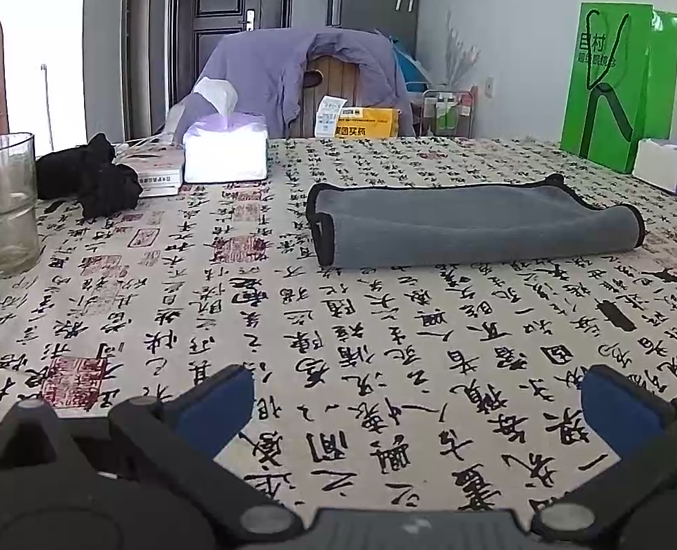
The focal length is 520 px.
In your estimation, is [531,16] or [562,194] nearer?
[562,194]

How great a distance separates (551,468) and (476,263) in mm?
214

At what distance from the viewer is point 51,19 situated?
2.223m

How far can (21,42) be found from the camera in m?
2.237

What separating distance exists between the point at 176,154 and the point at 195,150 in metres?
0.063

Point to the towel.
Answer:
[474, 226]

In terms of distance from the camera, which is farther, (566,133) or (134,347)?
(566,133)

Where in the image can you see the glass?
[2,205]

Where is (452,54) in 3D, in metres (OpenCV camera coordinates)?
(0.555, -1.114, 2.389)

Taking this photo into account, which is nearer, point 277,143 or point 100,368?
point 100,368

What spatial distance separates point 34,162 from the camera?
0.371 metres

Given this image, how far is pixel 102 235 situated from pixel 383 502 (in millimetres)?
366

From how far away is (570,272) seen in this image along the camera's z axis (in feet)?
1.256

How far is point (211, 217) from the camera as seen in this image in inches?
19.26

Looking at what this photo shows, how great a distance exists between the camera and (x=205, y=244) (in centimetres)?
43.1

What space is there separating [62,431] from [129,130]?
13.276 ft

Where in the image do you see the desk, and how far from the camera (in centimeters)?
(422,356), 28.8 centimeters

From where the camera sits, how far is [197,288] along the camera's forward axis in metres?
0.359

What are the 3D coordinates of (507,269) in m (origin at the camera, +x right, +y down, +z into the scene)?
(0.131, -0.004, 0.386)

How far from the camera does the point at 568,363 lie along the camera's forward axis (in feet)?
0.903
